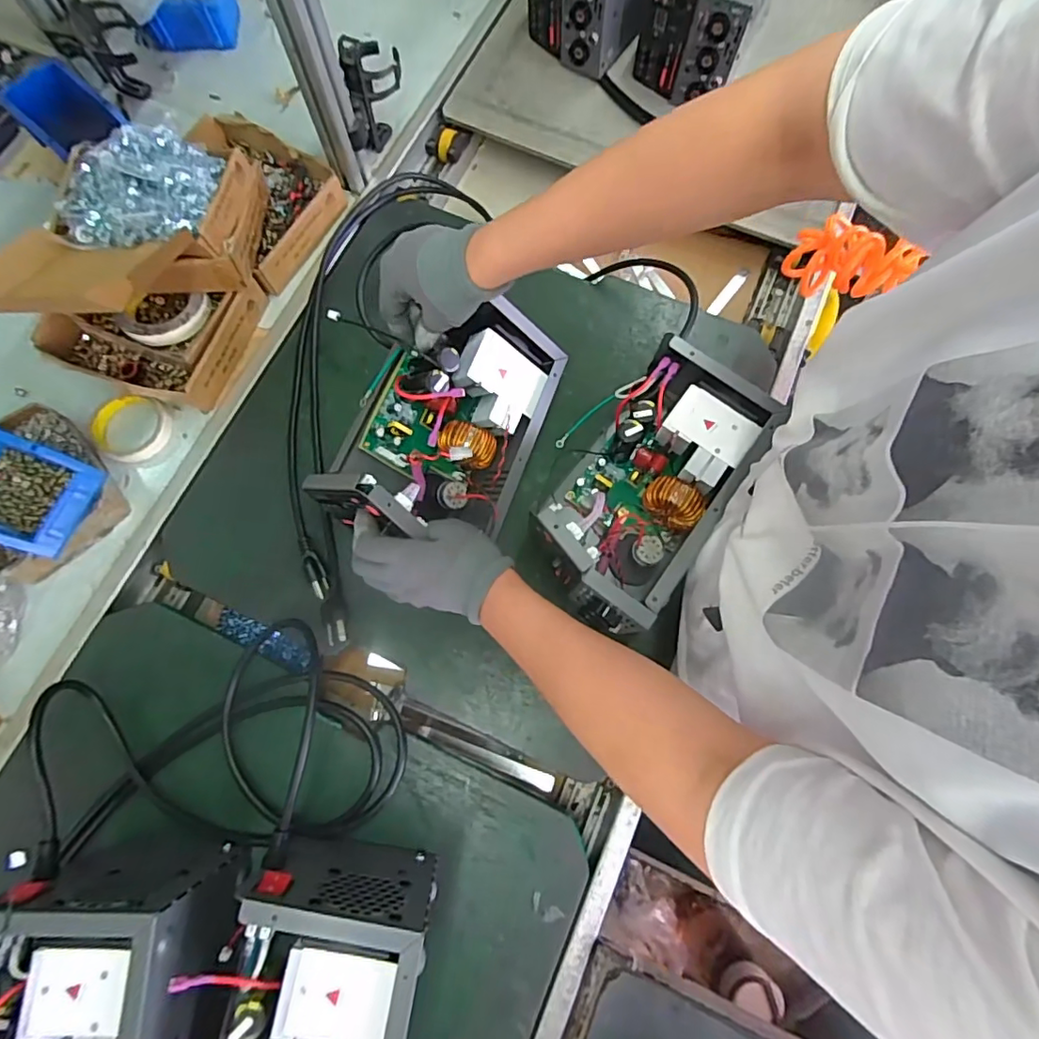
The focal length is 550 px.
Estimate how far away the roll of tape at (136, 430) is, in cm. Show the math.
Edge pixels: (90, 430), (173, 430)
Actual size ≈ 10.2 cm
Size in pixels = 173 − 90 = 83 px
Depth = focal length × actual size / size in pixels = 550 × 10.2 / 83 = 67.6 cm
